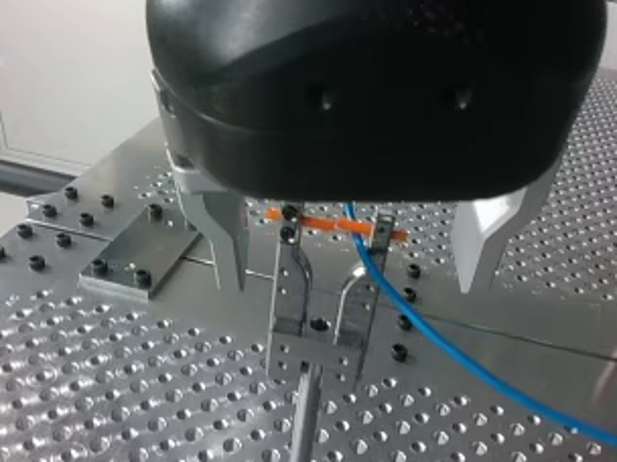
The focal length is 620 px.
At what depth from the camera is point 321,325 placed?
0.201 meters

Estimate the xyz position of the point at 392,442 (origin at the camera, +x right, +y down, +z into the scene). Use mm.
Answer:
(43, 109, 314)

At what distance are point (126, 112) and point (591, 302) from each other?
158.2 cm

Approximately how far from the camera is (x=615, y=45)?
1.365m

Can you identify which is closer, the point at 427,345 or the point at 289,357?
the point at 289,357

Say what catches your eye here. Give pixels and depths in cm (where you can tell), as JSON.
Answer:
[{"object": "bolted plate", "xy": [136, 258], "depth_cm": 41.8}, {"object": "post", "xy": [307, 420], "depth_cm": 21.8}, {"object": "cable", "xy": [439, 343]}]

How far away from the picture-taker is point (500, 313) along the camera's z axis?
416 mm

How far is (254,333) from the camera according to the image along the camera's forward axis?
0.374 meters

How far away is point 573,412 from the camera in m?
0.345

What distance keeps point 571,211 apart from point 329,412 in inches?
13.09

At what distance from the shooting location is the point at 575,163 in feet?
2.109

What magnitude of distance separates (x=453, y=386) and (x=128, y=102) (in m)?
1.600

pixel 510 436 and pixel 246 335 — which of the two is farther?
pixel 246 335

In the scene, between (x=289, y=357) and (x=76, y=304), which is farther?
(x=76, y=304)

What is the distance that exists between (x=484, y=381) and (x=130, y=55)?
1561mm

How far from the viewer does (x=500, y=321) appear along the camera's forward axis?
16.09 inches

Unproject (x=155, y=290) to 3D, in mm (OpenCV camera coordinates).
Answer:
(-99, 39, 398)

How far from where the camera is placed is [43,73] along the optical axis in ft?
5.872
